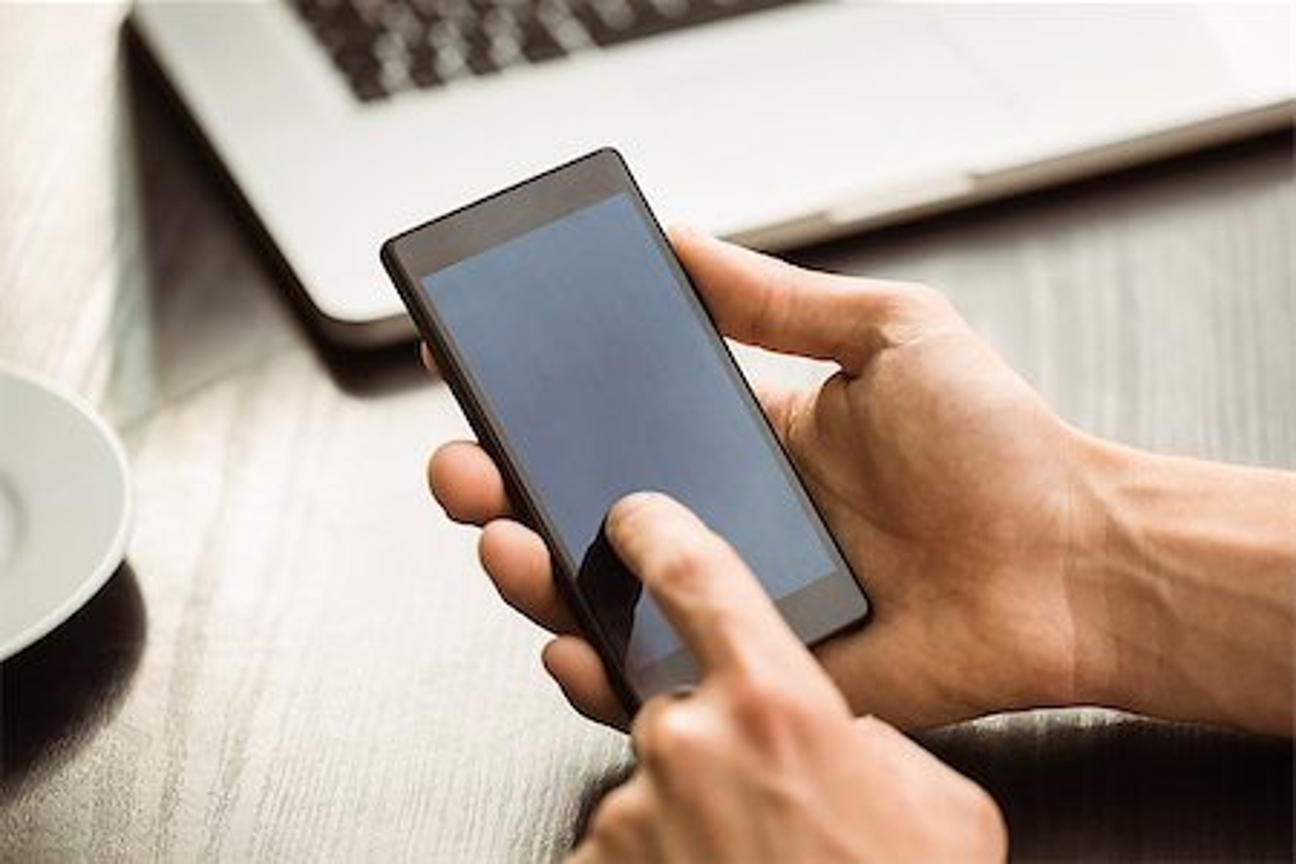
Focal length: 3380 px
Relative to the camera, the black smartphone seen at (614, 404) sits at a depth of 88.8 cm.
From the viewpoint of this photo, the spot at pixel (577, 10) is 111.1 cm away.
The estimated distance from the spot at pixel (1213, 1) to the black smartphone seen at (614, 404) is 32.6 cm.
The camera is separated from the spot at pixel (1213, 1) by 111.2 cm.
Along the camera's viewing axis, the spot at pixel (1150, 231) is 106.4 cm out.
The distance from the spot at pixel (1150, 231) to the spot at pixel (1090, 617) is 20.7 cm.
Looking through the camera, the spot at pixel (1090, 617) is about 89.5 cm away.
